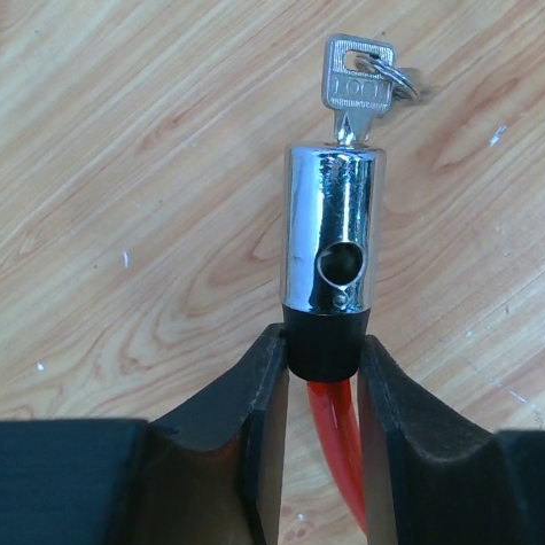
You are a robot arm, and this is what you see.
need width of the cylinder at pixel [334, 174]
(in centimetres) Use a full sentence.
To fit around the cylinder at pixel [334, 174], the fingers should spread 2.3 cm.

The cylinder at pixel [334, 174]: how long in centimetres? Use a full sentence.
The overall length of the cylinder at pixel [334, 174] works out to 6.0 cm.

